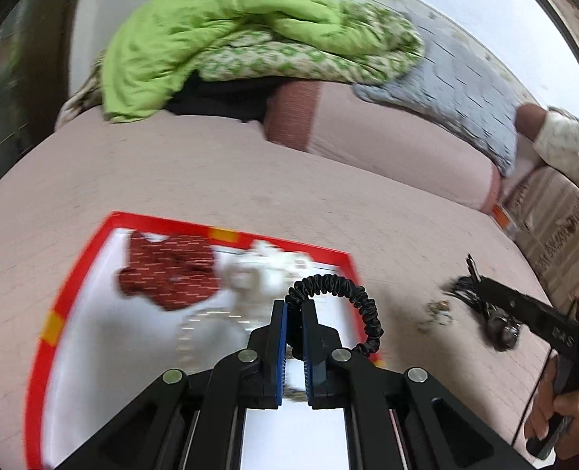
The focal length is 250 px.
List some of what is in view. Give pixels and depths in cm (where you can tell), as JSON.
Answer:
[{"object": "green quilt", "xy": [217, 38]}, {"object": "red tray", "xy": [78, 280]}, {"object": "pink bed", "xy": [257, 177], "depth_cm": 38.5}]

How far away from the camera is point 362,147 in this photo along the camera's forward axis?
55.0 cm

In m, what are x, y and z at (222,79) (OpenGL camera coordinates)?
(-0.158, 0.365, -0.472)

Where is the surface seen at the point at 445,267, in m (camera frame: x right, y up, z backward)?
(0.265, -0.052, -0.352)

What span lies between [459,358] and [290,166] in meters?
0.420

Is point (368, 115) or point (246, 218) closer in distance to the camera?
point (246, 218)

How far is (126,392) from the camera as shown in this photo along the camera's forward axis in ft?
0.386

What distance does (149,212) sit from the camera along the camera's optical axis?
26.4 centimetres

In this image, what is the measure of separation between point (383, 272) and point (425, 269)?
93 millimetres

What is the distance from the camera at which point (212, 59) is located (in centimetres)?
44.9

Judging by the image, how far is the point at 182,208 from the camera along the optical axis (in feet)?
0.931

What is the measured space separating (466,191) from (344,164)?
1.412 feet

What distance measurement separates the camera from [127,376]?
127 mm

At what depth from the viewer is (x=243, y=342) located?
17.9cm

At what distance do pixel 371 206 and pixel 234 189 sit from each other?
24.1 centimetres

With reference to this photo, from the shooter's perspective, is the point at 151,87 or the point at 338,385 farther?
the point at 151,87

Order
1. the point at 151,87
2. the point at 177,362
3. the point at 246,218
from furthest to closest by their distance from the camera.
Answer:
the point at 151,87, the point at 246,218, the point at 177,362

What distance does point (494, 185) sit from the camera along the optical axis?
2.020ft
